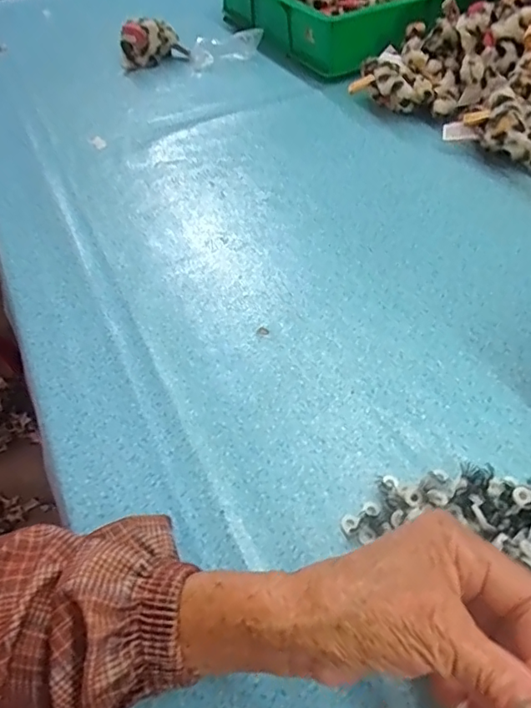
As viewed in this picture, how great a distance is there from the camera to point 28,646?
24.9 centimetres

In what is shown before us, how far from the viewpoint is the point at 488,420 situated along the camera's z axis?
37.4 cm

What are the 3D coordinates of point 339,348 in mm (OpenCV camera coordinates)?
(60, -4, 425)

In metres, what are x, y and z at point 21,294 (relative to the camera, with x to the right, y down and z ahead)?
(-0.226, -0.055, 0.487)

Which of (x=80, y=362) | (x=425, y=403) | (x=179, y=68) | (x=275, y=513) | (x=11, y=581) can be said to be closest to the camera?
(x=11, y=581)

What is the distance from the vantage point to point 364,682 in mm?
275

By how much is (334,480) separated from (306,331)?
13.6 centimetres

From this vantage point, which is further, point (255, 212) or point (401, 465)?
point (255, 212)

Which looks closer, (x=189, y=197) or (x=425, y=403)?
(x=425, y=403)

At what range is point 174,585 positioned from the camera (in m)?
0.25

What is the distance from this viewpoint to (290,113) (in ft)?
2.31

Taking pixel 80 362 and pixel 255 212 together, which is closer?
pixel 80 362

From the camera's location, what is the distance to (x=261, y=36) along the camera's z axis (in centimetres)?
82.1

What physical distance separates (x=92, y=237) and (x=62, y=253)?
0.111ft

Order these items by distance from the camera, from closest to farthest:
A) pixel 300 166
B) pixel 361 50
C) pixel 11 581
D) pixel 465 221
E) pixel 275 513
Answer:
pixel 11 581 < pixel 275 513 < pixel 465 221 < pixel 300 166 < pixel 361 50

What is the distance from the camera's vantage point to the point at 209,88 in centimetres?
77.6

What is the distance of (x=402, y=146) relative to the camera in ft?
2.07

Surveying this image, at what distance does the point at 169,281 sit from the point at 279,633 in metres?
0.34

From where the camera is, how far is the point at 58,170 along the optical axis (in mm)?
629

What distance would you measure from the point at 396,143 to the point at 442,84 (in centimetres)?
10.4

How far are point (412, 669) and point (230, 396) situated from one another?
0.23 metres

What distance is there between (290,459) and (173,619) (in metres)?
0.14

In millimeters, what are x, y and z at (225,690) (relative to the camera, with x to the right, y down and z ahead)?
(-21, 176, 275)
